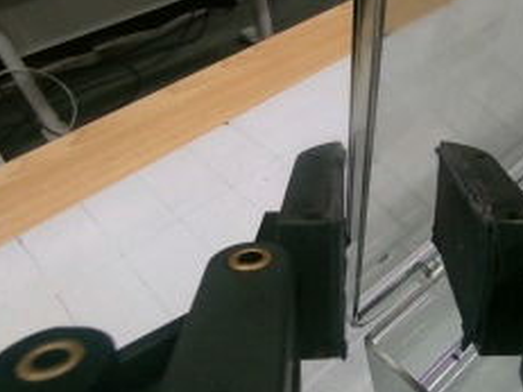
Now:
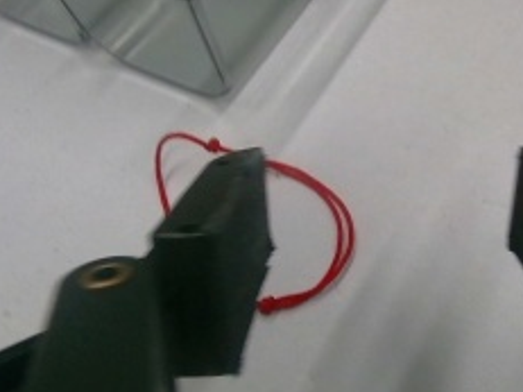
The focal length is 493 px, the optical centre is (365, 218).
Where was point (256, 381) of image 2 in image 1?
out of view
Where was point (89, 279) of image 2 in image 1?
on the gripper
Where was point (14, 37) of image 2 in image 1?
out of view
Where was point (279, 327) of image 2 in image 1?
out of view
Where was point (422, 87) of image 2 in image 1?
out of view
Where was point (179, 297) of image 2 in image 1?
on the gripper
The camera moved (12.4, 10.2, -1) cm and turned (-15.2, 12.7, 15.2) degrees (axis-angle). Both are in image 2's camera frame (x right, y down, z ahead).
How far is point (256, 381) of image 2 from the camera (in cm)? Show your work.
Same point in image 1: out of view, so can't triangulate
Depth by eye ≈ 12.4 cm
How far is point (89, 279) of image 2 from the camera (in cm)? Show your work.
Same point in image 1: it moves with the camera, so can't triangulate
Depth by eye ≈ 7.1 cm
